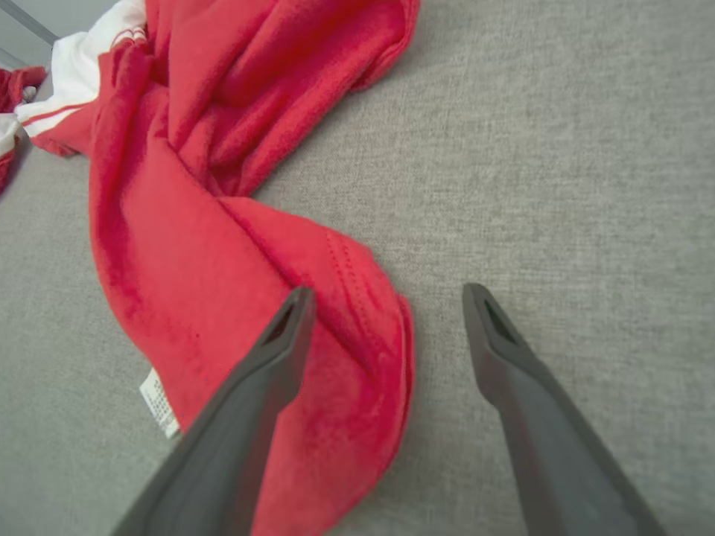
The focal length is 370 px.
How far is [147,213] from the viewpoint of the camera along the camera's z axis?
0.141m

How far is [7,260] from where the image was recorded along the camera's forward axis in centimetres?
28.1

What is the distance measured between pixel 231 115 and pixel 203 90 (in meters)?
0.014

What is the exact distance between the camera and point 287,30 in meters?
0.134

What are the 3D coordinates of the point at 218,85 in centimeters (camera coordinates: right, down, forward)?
(-5.5, -7.3, 14.7)

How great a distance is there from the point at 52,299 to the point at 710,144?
32.1 centimetres

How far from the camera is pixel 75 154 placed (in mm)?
278

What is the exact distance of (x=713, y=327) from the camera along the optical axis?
8.4 cm

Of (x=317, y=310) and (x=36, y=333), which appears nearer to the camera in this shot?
(x=317, y=310)

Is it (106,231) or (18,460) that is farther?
(18,460)

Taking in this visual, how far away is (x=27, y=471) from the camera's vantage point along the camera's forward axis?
0.204 meters

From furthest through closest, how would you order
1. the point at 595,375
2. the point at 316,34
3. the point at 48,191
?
the point at 48,191, the point at 316,34, the point at 595,375

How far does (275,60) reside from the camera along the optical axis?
0.469 ft

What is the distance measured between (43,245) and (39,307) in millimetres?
48

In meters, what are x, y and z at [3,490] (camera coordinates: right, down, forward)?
(-0.210, 0.132, 0.215)

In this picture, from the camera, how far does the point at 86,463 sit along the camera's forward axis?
0.178 metres

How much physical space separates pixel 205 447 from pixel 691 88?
158 mm

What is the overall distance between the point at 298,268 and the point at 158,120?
0.324 feet

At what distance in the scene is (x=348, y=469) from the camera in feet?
0.334

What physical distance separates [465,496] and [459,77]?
144 millimetres

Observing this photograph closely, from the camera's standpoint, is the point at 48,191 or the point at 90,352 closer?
the point at 90,352

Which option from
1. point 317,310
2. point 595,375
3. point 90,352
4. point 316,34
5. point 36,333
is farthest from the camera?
point 36,333

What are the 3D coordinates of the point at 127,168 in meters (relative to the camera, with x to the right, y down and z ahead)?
(-0.099, -0.043, 0.161)
